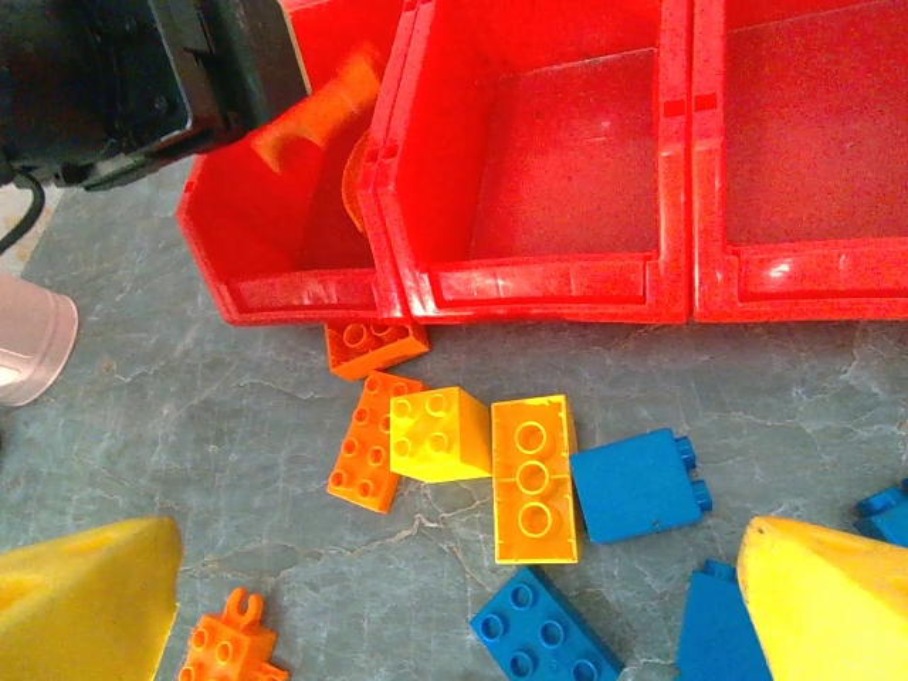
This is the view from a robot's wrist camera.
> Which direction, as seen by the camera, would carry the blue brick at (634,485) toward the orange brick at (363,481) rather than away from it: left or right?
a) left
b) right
a)
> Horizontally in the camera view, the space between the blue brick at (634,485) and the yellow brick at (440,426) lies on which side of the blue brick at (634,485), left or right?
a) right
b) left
b)
